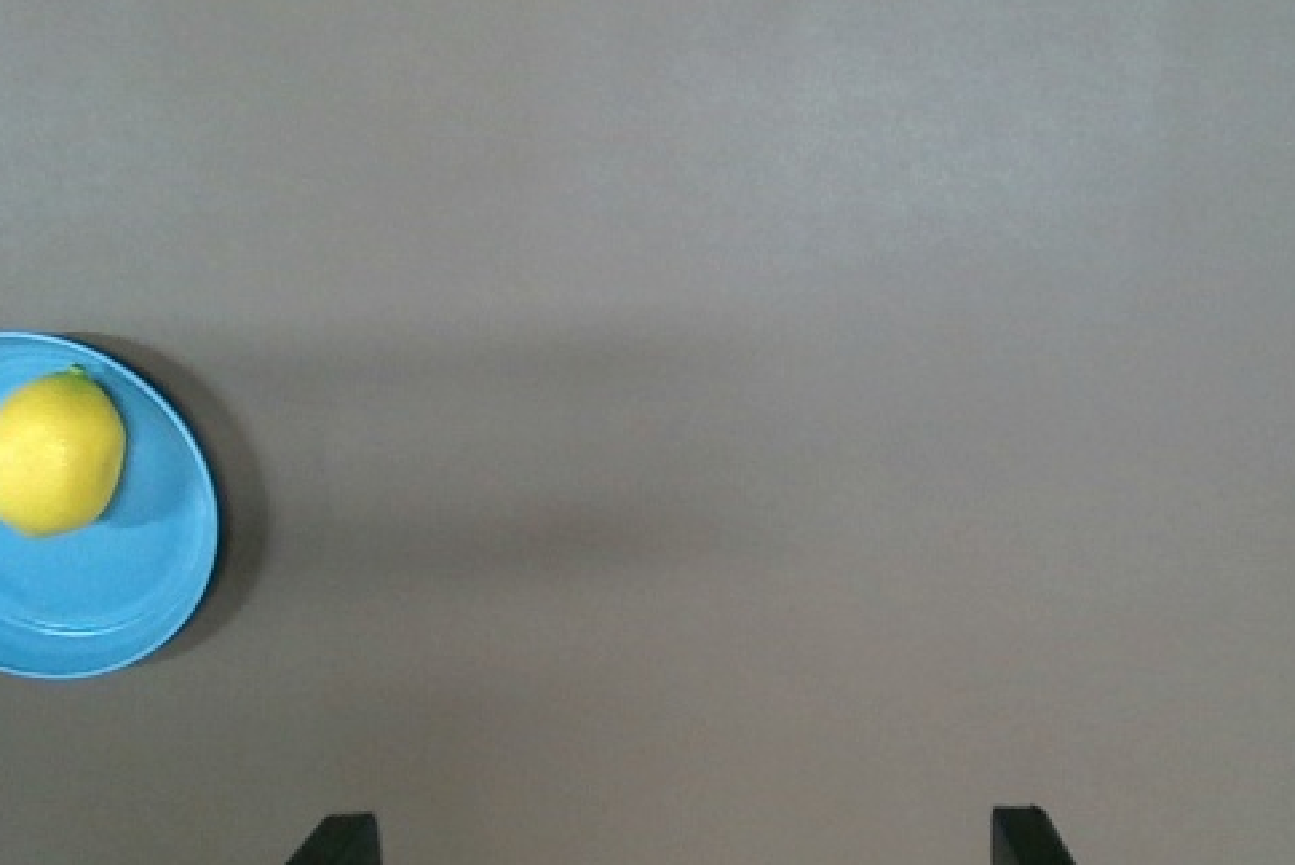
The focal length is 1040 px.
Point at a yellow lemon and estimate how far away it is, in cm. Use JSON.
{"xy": [49, 453], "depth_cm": 52.7}
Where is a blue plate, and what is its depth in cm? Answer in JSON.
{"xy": [140, 587], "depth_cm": 59.3}
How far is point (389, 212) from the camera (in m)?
0.563
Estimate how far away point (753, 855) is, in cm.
64.9
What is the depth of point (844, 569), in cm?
61.0
